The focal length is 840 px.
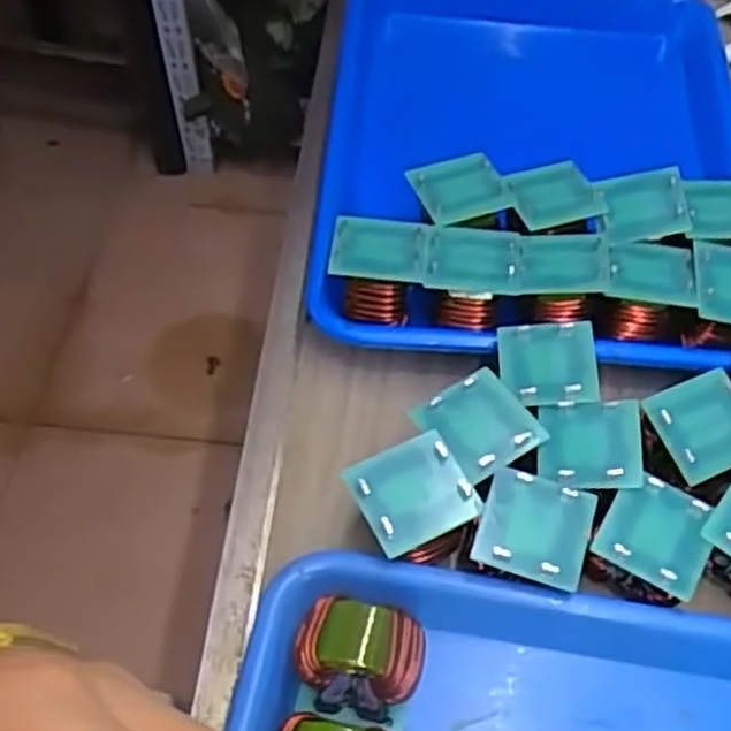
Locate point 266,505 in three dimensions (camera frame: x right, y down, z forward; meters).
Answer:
(-0.047, 0.067, 0.395)

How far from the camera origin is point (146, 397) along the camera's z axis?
1381 mm

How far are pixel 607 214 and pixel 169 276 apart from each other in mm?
1196

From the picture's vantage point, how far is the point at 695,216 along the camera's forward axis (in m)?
0.448

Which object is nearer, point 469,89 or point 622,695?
point 622,695

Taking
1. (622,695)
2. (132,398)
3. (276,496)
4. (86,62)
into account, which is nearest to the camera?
(622,695)

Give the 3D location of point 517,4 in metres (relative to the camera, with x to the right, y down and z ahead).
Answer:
(0.108, -0.247, 0.629)

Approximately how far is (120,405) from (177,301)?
0.224m

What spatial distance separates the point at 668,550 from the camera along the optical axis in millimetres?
333

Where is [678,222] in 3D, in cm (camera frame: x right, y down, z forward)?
(16.3, -7.2, 44.5)

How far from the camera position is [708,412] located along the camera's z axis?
1.238 ft

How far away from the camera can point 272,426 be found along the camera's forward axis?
42.6 centimetres

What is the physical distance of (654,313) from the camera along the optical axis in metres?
0.420

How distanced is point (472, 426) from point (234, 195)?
53.55 inches

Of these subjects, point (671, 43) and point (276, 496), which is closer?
point (276, 496)

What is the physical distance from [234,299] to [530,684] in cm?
118.9

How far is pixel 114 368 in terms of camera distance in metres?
1.426

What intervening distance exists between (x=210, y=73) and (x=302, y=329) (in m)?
1.228

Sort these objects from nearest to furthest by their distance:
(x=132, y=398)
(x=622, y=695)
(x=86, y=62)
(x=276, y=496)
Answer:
(x=622, y=695)
(x=276, y=496)
(x=132, y=398)
(x=86, y=62)

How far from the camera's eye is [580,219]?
452 millimetres

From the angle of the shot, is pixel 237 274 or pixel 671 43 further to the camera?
pixel 237 274

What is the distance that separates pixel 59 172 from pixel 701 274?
1.593 m

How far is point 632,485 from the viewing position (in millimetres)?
349
